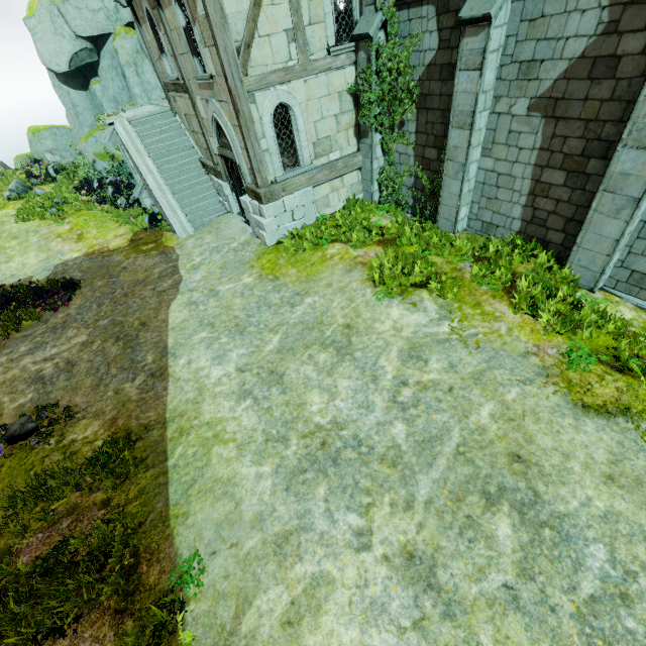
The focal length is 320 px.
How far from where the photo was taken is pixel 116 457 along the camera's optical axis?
6137 millimetres

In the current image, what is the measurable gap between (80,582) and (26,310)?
368 inches

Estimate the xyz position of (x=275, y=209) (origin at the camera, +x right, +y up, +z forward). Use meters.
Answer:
(-1.55, 3.66, 10.42)

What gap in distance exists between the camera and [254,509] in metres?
5.12

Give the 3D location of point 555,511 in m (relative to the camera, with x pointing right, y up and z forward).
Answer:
(3.00, -2.43, 4.16)

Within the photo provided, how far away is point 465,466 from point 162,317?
27.9 ft

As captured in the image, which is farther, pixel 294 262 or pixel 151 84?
pixel 151 84

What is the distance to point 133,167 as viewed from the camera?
15008 millimetres

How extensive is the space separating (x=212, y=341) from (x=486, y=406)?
6.29 meters

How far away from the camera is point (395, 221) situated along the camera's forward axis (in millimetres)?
9938

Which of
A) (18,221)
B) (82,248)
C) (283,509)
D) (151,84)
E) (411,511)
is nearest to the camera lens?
(411,511)

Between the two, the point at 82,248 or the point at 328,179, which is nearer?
the point at 328,179

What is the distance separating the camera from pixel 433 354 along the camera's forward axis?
6426 millimetres

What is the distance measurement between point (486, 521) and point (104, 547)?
560 centimetres

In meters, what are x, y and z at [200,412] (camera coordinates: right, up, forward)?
(-2.54, -1.85, 6.70)

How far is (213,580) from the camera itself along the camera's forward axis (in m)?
4.52

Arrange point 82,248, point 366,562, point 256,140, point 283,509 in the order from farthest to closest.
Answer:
point 82,248 > point 256,140 > point 283,509 > point 366,562

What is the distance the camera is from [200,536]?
4.96 meters

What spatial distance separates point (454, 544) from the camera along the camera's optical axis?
13.5 feet

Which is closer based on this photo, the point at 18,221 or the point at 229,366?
the point at 229,366

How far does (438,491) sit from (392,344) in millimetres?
2999

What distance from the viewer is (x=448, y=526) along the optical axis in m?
4.30

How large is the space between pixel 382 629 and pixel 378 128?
12.0m
